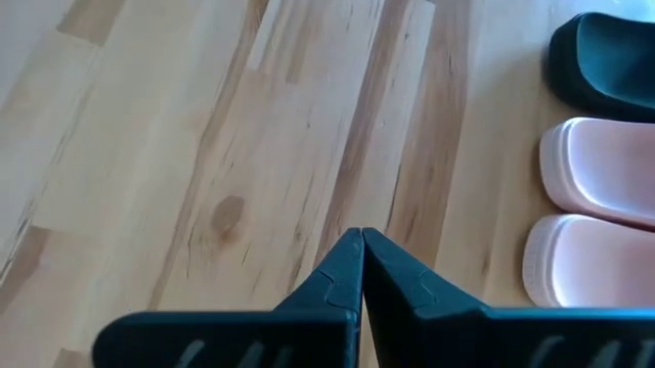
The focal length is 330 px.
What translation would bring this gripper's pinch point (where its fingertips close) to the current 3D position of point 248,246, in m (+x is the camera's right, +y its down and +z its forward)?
(-0.068, 0.023, 0.113)

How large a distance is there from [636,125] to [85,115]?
1.392 ft

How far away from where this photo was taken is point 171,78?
23.0 centimetres

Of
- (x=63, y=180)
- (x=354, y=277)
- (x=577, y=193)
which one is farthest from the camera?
(x=577, y=193)

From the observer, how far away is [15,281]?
0.636ft

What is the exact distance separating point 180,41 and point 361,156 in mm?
155

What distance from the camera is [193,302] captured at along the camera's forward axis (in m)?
0.21

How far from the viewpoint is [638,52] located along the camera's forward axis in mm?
292

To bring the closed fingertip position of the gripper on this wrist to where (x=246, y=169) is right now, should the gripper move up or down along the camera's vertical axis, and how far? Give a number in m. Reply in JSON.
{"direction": "up", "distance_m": 0.030}

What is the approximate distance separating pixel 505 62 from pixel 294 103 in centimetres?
18.9

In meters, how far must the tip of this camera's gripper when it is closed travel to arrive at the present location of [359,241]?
0.02

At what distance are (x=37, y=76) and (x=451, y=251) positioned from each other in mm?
310

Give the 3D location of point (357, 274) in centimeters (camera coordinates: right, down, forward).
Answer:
(0.5, 2.0, 7.3)

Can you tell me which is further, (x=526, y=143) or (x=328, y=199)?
(x=526, y=143)

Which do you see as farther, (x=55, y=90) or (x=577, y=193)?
(x=577, y=193)

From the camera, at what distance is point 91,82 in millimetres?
220

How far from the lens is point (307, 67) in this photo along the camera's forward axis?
0.25 m

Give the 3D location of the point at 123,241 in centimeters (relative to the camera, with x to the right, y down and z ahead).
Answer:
(-13.4, 3.6, 20.8)

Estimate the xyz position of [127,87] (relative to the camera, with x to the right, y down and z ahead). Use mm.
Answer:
(-141, -67, 224)

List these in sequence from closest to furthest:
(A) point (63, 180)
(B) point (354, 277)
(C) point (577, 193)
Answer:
1. (B) point (354, 277)
2. (A) point (63, 180)
3. (C) point (577, 193)

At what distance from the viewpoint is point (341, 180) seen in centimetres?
24.2

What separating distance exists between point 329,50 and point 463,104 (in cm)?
11.7

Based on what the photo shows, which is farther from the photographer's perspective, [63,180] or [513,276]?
[513,276]

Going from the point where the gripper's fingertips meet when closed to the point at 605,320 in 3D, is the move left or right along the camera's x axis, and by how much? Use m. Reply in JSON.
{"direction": "right", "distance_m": 0.018}

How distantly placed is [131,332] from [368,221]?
21.1 cm

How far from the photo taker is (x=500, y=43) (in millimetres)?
289

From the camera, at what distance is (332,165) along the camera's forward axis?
24.2cm
